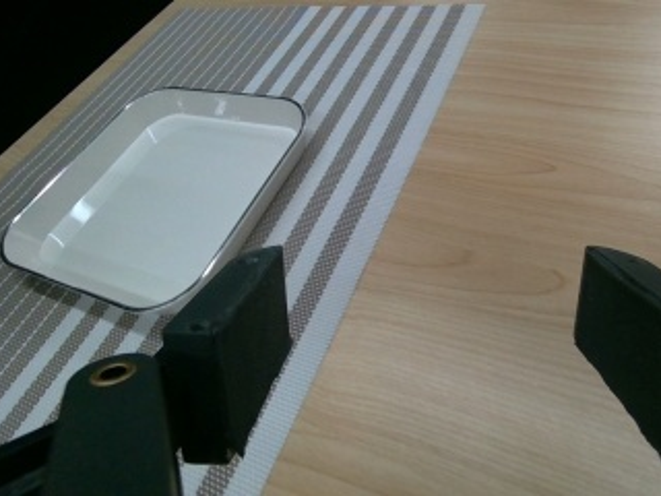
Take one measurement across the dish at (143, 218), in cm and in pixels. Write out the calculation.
Physical size: about 15.6 cm
Opposite edges: (74, 287), (263, 98)
Size in the image = sqrt((263 - 74)^2 + (287 - 98)^2) = 267 px
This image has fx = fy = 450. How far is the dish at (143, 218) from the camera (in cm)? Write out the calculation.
Depth = focal length * physical size / size in the image = 450 * 15.6 / 267 = 26.3 cm
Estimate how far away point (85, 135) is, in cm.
33.5
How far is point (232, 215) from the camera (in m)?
0.254
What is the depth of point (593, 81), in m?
0.256
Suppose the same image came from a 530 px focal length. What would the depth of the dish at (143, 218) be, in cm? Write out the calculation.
Depth = focal length * physical size / size in the image = 530 * 15.6 / 267 = 31.0 cm
